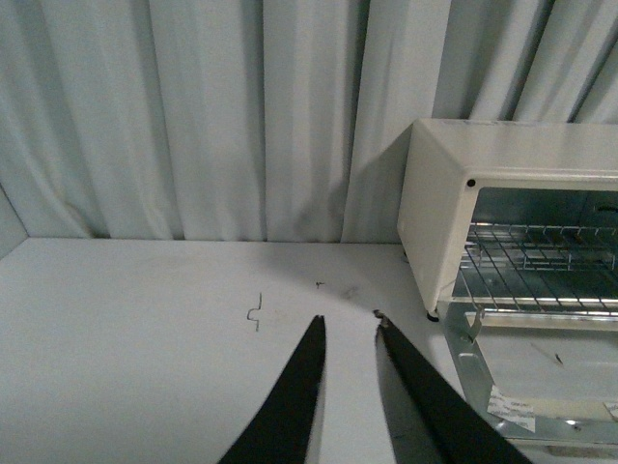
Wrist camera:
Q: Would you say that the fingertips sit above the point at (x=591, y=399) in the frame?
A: Yes.
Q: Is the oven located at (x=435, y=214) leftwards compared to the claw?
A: No.
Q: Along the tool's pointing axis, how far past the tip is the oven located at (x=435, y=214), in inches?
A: Around 11.6 in to go.
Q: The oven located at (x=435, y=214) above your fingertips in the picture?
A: Yes.
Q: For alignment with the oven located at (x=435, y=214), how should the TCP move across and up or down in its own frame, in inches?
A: It's 5.0 in to the right and 4.6 in down.
